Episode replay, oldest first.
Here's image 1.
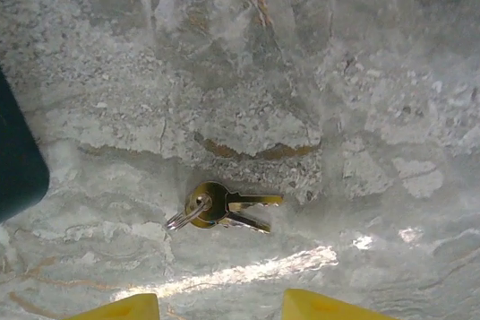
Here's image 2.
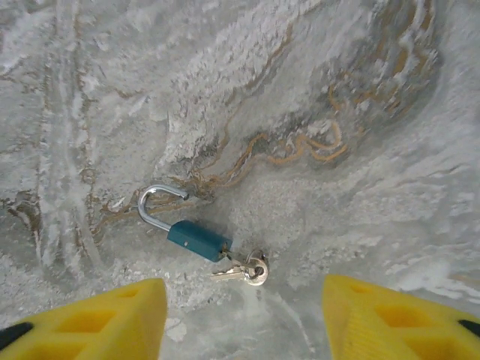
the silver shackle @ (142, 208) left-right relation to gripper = left
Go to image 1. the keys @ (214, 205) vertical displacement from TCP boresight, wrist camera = 0.012 m up
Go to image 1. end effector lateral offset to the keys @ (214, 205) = 0.002 m to the left
